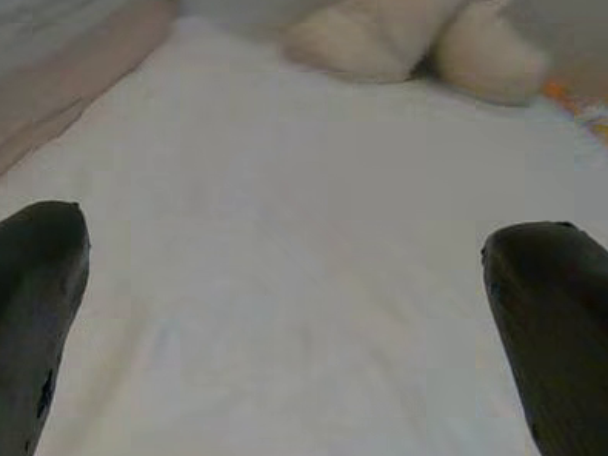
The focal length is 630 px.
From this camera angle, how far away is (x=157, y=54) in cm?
93.6

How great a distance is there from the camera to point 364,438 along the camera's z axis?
1.222 feet

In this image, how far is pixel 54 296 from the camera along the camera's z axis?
8.5cm

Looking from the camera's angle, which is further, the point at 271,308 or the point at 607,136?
the point at 607,136

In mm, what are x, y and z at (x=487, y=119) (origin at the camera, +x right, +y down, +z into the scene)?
(281, -169, 1005)

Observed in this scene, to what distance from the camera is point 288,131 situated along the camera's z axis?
2.579 feet

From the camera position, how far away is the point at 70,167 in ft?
1.883

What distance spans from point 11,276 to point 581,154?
983 millimetres

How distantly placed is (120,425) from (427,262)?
0.322 m

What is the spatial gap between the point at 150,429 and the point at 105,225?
0.213m

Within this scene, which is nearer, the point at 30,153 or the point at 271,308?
the point at 271,308

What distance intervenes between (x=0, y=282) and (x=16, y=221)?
23mm

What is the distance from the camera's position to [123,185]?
567 millimetres

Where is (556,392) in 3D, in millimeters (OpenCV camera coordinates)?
(32, 21, 87)

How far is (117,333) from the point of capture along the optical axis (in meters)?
0.392

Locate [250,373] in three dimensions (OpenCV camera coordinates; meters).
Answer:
(-0.034, 0.089, 0.392)

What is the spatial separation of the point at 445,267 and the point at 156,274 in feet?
0.841

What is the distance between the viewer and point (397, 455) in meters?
0.369

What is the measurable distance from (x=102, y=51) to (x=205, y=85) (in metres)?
0.147

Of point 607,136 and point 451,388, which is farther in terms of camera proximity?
point 607,136

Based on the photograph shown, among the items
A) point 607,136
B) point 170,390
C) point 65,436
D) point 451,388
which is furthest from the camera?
point 607,136

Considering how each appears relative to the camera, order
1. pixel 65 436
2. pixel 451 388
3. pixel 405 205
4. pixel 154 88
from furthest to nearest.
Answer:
pixel 154 88 > pixel 405 205 > pixel 451 388 > pixel 65 436

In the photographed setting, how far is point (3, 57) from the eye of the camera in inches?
22.35
